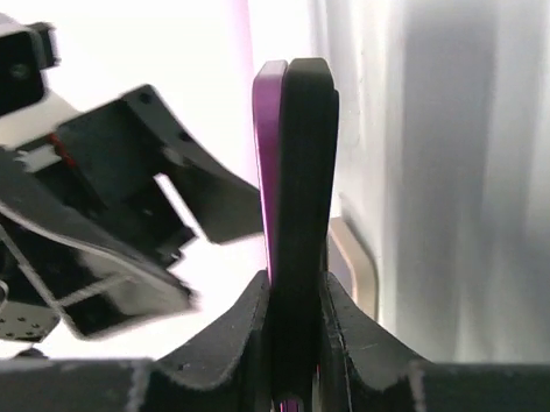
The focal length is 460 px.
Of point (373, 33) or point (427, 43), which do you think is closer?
point (427, 43)

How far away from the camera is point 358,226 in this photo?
25.3 cm

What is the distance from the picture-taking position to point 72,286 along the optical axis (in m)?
0.220

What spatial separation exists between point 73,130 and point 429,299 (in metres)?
0.197

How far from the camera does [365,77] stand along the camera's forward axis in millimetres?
214

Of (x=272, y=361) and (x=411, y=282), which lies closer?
(x=272, y=361)

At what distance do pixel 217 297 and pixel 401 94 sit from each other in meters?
0.835

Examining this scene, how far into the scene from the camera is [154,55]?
0.849 metres

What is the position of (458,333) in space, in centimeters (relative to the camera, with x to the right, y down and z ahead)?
(5.9, 4.1, 14.1)

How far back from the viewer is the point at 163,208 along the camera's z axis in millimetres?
284

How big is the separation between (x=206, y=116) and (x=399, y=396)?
0.872m

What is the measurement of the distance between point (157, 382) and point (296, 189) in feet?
0.216

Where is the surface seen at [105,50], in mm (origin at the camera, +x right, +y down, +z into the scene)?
(-302, -278, 840)

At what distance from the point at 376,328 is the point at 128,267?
0.131 metres

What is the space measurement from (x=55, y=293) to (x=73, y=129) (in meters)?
0.087

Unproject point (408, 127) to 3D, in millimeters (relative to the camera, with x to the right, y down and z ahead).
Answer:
(49, -29, 167)

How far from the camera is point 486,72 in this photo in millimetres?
113

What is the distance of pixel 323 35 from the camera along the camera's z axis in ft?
0.941

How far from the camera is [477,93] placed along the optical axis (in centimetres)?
11.8

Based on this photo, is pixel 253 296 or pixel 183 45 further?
pixel 183 45

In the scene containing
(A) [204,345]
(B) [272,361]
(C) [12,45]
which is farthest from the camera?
(C) [12,45]

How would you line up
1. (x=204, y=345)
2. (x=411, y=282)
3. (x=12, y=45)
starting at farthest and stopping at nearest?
(x=12, y=45) → (x=411, y=282) → (x=204, y=345)

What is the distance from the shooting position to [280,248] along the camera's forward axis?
0.103 meters
